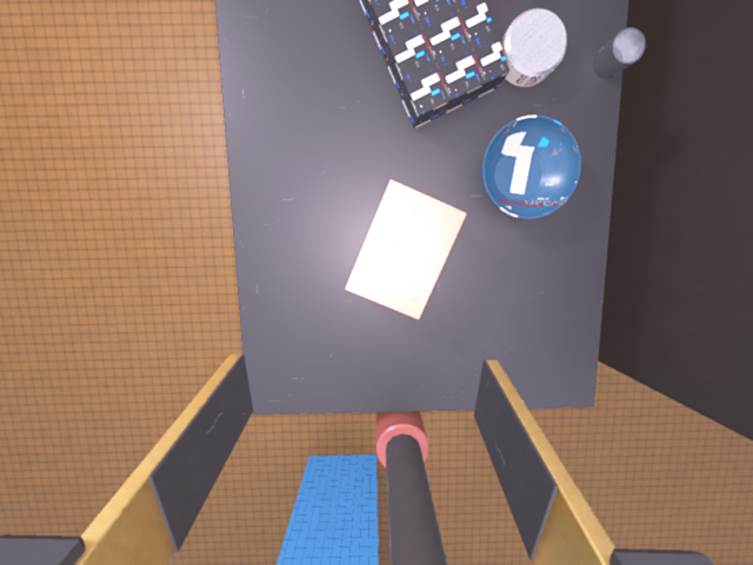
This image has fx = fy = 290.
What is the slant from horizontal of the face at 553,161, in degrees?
43 deg
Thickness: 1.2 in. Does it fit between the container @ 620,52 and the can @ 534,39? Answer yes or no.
yes
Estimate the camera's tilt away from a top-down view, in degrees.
7 deg
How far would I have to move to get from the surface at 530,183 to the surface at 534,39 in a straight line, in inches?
7.3 in
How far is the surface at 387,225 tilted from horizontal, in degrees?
0 deg
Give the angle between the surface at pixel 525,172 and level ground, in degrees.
0 deg
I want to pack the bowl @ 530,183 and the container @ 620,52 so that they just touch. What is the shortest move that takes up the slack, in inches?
4.5 in
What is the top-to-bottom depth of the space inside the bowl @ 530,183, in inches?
1.5 in
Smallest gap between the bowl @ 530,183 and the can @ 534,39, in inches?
2.3 in
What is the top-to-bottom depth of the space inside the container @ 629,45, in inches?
1.3 in
